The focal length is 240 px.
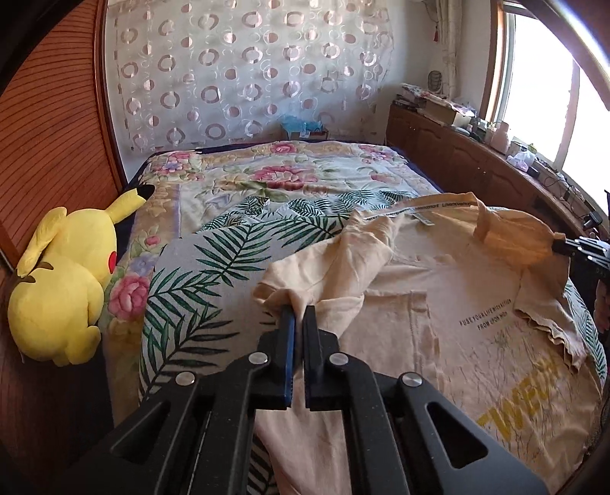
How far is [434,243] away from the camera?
0.250 m

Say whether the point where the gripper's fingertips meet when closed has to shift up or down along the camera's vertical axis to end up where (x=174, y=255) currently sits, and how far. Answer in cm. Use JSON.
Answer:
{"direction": "up", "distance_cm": 3.5}

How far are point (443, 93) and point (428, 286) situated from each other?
7.251 ft

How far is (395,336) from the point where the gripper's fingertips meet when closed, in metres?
0.089

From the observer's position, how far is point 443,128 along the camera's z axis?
1.280 meters

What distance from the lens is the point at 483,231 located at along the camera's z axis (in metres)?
0.253

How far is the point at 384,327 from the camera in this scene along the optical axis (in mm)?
171

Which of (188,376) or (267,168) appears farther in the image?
(267,168)

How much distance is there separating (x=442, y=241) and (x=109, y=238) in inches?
23.74

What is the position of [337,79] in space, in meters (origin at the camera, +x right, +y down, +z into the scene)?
(0.307, -1.405, 1.470)

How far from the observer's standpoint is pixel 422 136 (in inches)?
58.86

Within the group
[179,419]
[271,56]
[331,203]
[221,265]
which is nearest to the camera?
[179,419]

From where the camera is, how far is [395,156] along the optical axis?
123.3cm

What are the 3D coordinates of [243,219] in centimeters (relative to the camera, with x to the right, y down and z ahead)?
(-14.8, -9.8, 61.5)

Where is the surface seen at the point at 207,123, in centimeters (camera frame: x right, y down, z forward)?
(-69.4, -100.6, 149.4)

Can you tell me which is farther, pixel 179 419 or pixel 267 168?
pixel 267 168

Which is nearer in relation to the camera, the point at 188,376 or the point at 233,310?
the point at 188,376

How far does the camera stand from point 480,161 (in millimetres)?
1065

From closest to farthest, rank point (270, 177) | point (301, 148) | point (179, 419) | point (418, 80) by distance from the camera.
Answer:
1. point (179, 419)
2. point (270, 177)
3. point (301, 148)
4. point (418, 80)

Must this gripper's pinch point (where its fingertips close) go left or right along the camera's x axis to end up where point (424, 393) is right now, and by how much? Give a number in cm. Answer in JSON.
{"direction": "right", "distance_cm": 3.8}

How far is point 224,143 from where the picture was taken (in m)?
1.650

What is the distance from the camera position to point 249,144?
1.147 meters

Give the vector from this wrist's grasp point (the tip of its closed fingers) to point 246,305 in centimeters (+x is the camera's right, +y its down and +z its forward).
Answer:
(-4.2, 0.5, 5.4)

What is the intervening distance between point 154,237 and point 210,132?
1.374 m

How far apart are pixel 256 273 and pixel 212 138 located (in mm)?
1783

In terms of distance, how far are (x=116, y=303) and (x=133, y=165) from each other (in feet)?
5.640

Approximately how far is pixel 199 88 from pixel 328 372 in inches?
74.37
